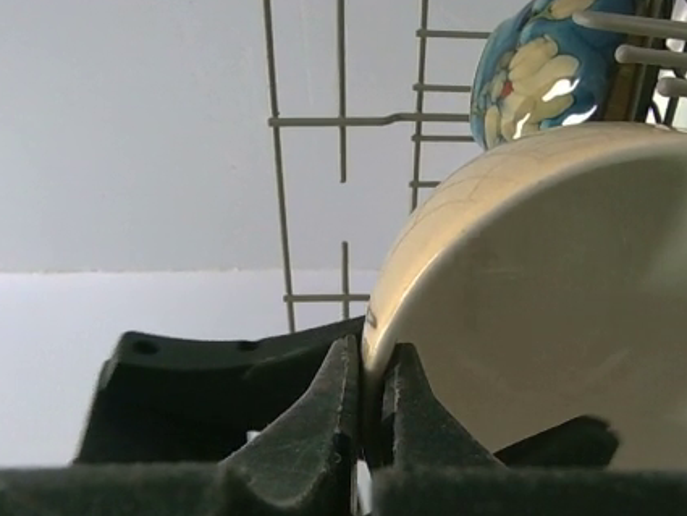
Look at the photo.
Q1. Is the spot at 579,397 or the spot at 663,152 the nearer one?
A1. The spot at 663,152 is closest.

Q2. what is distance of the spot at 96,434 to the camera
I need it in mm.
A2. I'd estimate 185 mm.

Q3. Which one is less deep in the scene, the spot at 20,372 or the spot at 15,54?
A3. The spot at 15,54 sits closer.

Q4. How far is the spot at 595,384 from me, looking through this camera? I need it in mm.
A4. It's roughly 175 mm from the lens.

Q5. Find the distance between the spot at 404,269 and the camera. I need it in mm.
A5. It's 125 mm away.

